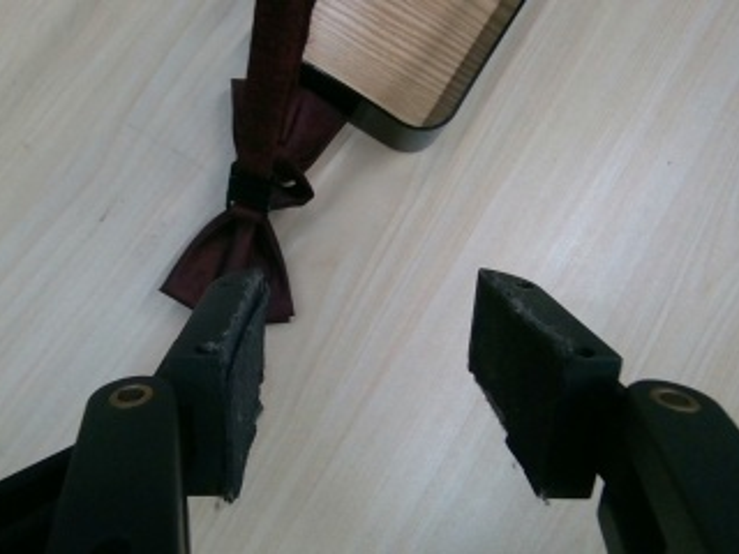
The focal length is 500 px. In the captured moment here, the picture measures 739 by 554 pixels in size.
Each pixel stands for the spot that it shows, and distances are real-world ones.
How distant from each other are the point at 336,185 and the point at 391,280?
0.181ft

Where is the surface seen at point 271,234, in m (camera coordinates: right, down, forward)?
(-0.046, -0.020, 0.230)

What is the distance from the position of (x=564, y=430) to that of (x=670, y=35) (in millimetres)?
301

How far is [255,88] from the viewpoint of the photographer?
164 millimetres

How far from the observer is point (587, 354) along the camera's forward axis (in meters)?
0.075

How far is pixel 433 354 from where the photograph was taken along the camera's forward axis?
248 millimetres

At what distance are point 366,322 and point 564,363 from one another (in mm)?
174

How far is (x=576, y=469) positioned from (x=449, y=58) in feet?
0.752

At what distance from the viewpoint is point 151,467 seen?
0.053 m

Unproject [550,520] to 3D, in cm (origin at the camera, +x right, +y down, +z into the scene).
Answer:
(8.6, 11.6, 24.6)

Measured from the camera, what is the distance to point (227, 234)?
22.6cm

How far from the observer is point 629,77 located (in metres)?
0.285

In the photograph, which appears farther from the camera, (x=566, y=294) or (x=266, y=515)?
(x=566, y=294)

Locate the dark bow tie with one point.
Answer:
[241,227]

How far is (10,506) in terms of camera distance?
0.057 metres

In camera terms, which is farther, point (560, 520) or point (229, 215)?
point (560, 520)

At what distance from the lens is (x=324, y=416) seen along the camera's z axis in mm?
236
